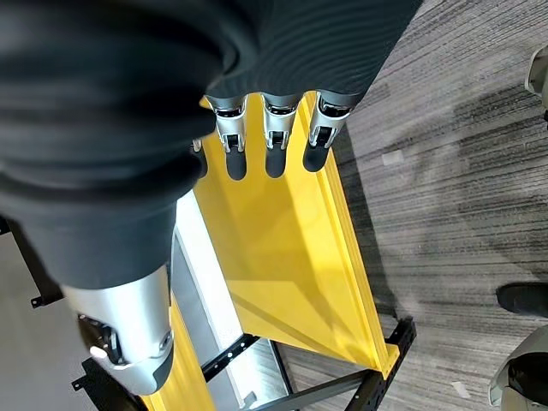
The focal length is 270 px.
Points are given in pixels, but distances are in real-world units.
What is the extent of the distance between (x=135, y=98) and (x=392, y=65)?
0.599 m

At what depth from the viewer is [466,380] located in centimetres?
57.6

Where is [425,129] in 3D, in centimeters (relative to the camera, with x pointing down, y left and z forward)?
(-16.7, -30.8, 50.9)

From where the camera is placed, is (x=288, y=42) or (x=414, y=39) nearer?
(x=288, y=42)

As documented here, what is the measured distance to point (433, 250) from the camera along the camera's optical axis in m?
0.548

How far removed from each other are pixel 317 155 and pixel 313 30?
105mm

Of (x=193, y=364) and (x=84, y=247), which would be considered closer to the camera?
(x=84, y=247)

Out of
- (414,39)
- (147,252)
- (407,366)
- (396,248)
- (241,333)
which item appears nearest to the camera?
(147,252)

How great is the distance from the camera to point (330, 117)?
0.132 meters

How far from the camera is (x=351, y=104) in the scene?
11.7 cm

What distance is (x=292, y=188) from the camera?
46.6 cm

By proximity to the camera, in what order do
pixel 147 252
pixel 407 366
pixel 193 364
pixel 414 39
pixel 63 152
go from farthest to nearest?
pixel 407 366, pixel 414 39, pixel 193 364, pixel 147 252, pixel 63 152

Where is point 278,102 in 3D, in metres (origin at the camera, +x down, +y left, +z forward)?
(-0.058, -0.009, 0.135)

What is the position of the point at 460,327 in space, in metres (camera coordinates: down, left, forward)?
(0.225, -0.411, 0.556)

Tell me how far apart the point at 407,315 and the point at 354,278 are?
27.0cm

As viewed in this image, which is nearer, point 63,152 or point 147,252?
point 63,152

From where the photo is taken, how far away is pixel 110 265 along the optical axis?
2.47 inches

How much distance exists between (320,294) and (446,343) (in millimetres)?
322

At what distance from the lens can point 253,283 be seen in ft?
2.173

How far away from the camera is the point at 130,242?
2.41 inches

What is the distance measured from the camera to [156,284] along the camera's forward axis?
0.074 m

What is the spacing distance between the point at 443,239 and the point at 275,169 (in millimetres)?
495

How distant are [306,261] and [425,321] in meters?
0.324
